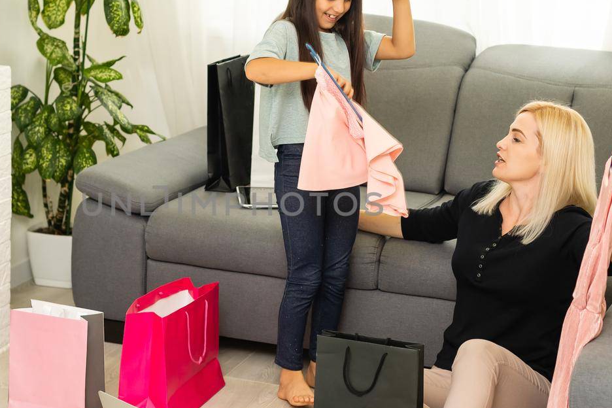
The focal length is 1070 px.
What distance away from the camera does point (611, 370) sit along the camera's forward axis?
2.16m

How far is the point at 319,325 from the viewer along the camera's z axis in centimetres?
289

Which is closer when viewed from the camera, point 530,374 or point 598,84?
point 530,374

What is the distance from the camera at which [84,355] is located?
8.49 feet

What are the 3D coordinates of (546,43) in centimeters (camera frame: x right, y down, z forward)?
(81, -54, 366)

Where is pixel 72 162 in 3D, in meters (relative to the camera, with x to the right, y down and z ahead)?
(-0.80, -0.14, 3.61)

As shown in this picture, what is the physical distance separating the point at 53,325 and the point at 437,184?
1.34 m

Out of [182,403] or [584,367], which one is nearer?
[584,367]

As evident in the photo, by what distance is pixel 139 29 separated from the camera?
3.56m

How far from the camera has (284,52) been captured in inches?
103

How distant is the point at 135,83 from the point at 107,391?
1573 millimetres

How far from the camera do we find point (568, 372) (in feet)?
7.39

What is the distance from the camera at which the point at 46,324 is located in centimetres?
261

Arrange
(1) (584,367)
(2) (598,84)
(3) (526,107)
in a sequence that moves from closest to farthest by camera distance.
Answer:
(1) (584,367) < (3) (526,107) < (2) (598,84)

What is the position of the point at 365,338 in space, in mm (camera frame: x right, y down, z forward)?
(133, 299, 2389)

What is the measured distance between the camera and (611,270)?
95.6 inches

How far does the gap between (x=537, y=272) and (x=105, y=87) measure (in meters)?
1.73

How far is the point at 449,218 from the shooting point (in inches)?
109

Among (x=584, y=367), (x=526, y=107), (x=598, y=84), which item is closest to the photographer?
(x=584, y=367)

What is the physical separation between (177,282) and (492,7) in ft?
5.03

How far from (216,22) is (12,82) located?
2.58 feet

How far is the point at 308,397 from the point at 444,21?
60.9 inches

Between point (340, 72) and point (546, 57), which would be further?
point (546, 57)
